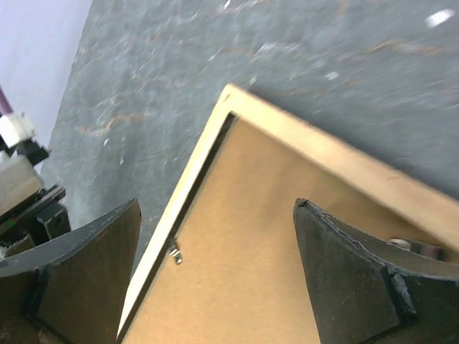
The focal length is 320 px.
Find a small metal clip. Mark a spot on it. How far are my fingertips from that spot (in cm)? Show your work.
Where the fingertips would meet: pixel (216, 206), depth ~ 15.0 cm
Small metal clip: pixel (172, 247), depth ~ 24.3 cm
Ahead = object depth - fingertip depth = 24.3 - 15.0 = 9.3 cm
Right of the fingertips ~ -3.5 cm
Down from the fingertips ~ 4.3 cm
Distance = sqrt(ahead**2 + right**2 + down**2) = sqrt(9.3**2 + (-3.5)**2 + 4.3**2) = 10.8 cm
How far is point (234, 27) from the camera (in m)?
0.245
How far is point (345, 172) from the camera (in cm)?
15.4
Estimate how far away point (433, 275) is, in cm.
6.2
